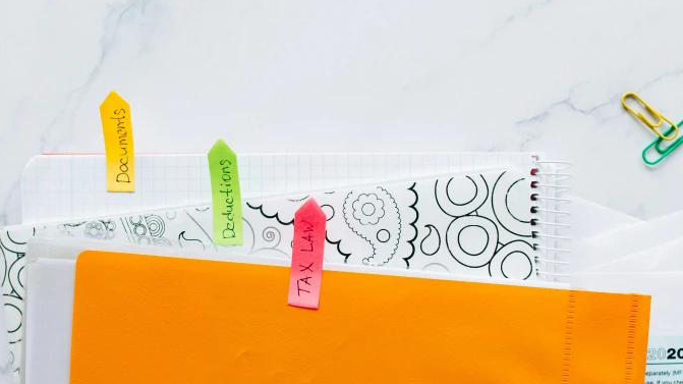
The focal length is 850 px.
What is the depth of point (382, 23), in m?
0.365
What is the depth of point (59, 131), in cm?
36.5
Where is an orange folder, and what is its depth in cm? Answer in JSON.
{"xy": [344, 366], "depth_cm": 31.4}
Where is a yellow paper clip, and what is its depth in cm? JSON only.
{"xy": [647, 121], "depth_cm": 36.8}
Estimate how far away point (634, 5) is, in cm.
36.8
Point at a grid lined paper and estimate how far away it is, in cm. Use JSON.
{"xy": [192, 176], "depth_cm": 35.0}
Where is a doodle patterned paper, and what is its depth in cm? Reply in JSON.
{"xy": [352, 231], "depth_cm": 34.3}
